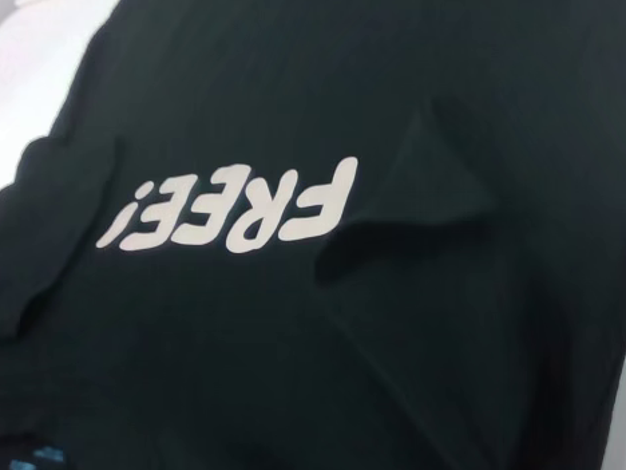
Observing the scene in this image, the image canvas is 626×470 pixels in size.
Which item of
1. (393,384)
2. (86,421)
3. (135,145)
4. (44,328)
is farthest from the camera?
(135,145)

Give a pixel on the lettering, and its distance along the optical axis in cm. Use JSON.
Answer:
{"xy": [242, 212], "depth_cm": 41.2}

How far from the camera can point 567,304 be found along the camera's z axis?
10.88 inches

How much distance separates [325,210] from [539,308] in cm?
12.6

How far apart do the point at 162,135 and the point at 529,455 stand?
0.334 metres

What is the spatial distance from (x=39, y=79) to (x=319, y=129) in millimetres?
384

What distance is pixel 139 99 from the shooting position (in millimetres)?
563

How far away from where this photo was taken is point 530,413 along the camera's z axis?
259mm

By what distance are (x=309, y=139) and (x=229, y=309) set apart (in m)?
0.105

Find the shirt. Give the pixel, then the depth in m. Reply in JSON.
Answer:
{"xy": [426, 86], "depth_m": 0.390}

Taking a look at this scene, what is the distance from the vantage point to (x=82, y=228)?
19.28 inches

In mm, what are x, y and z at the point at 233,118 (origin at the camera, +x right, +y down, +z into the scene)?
(-46, -68, 475)

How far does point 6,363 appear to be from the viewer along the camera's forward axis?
0.442m

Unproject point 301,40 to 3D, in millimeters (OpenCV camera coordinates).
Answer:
(-7, -115, 484)

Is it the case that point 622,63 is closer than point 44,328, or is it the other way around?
point 622,63

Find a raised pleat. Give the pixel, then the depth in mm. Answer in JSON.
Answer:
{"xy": [434, 170], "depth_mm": 344}

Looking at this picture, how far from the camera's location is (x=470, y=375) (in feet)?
0.902

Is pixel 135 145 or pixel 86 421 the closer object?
pixel 86 421

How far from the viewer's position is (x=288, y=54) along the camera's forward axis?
485 millimetres

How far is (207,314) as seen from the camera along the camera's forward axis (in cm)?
37.4
